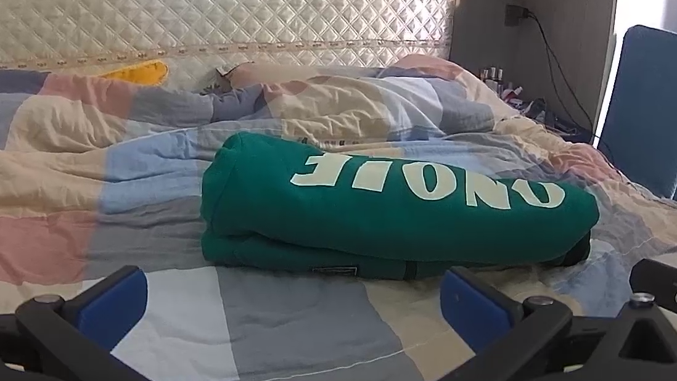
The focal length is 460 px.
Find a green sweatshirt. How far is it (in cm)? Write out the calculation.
Pixel: (280, 203)
Edge pixels: (388, 277), (406, 160)
Apparent size = √((406 − 388)² + (277 − 160)²) = 118 px
True size ≈ 14.4 cm
Depth = focal length × true size ÷ apparent size = 460 × 14.4 ÷ 118 = 56.1 cm
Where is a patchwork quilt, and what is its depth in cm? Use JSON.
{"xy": [6, 187], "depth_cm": 63.6}
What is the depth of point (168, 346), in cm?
41.9
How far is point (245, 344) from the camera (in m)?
0.431
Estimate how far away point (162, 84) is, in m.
1.185
